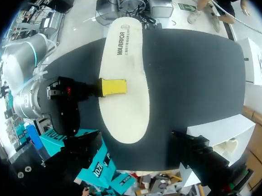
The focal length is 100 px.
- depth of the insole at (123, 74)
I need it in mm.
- 165 millimeters
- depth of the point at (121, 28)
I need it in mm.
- 159 millimeters
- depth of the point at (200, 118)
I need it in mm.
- 302 millimeters
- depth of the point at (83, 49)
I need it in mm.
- 368 millimeters
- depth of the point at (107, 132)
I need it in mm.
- 397 millimeters
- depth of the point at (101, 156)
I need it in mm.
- 339 millimeters
